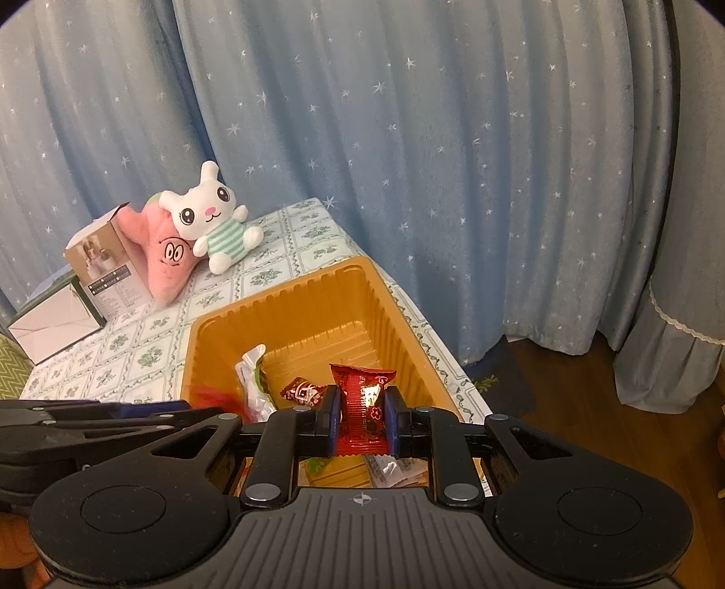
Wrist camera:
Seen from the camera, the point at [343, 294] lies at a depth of 375 millimetres.
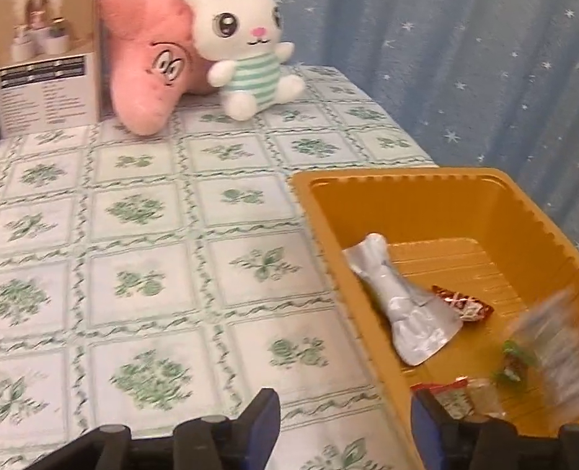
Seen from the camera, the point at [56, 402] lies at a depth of 256 millimetres.
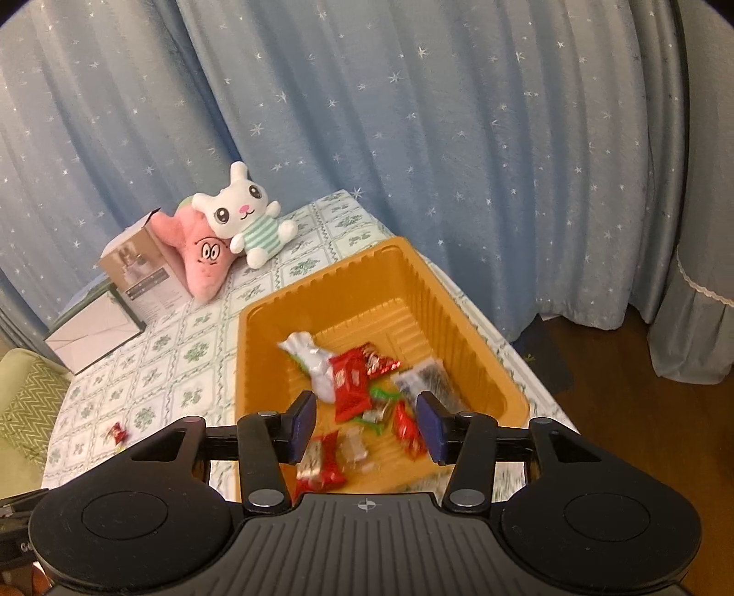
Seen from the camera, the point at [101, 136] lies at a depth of 604 millimetres.
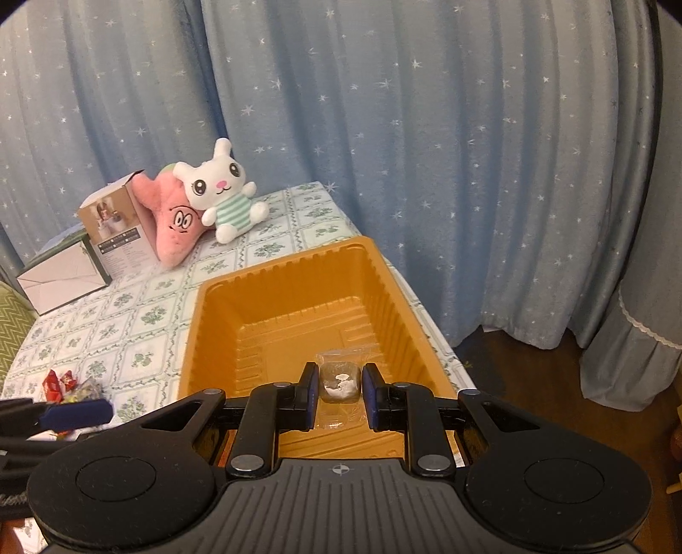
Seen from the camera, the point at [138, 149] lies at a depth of 695 millimetres.
